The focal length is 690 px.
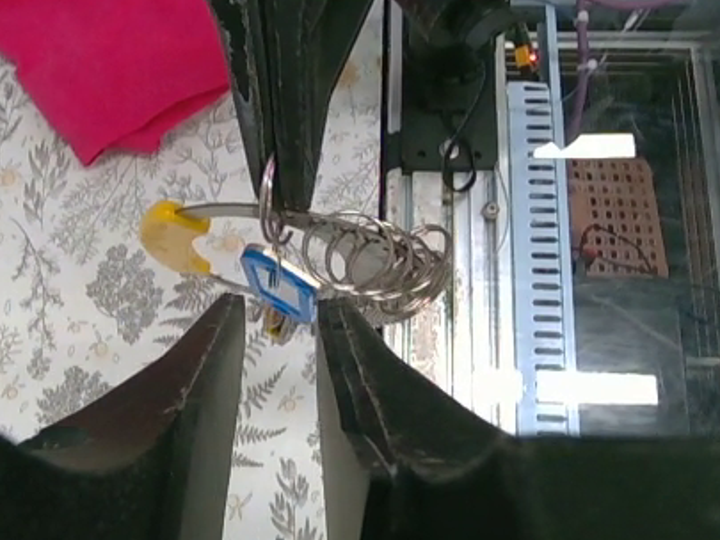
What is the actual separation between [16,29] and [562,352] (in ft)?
1.626

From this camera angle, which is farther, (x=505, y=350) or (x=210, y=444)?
(x=505, y=350)

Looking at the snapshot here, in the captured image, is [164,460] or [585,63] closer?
[164,460]

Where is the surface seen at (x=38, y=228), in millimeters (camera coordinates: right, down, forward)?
(-251, -32, 516)

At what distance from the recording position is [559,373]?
1.588 ft

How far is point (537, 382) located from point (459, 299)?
0.075 metres

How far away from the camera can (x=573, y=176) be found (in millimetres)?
520

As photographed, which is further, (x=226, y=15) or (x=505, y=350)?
(x=505, y=350)

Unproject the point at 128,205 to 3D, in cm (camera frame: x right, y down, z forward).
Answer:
(-17.9, -5.0, 51.8)

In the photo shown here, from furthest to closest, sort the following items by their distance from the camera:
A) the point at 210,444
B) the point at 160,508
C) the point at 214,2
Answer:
the point at 214,2 → the point at 210,444 → the point at 160,508

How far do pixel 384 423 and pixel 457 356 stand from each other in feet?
1.355

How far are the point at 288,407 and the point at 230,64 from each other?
1.203ft

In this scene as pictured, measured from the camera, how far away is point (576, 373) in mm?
484

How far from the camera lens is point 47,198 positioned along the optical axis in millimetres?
521

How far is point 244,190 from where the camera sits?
0.520 metres

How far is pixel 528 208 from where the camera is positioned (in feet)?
1.684

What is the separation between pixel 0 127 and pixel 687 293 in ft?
1.765

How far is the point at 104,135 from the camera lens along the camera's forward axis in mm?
510

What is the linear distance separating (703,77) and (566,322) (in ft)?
0.730

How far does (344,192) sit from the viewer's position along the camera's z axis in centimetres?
52.0

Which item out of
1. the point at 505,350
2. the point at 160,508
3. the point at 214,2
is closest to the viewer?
the point at 160,508

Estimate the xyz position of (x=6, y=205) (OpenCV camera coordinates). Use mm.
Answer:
(-281, -51, 521)

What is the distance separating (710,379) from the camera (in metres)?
0.482
